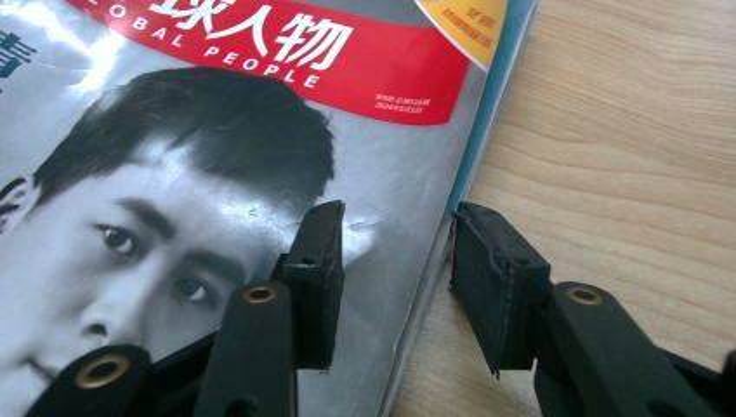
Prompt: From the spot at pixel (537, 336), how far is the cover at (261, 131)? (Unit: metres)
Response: 0.111 m.

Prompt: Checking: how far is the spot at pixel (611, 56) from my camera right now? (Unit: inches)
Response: 5.5 in.

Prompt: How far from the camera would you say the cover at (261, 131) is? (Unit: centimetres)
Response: 13.9 cm.

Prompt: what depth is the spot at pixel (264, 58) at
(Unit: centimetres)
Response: 15.3 cm.

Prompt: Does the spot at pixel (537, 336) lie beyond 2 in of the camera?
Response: Yes.

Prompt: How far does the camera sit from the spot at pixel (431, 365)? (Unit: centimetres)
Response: 10.1 cm.

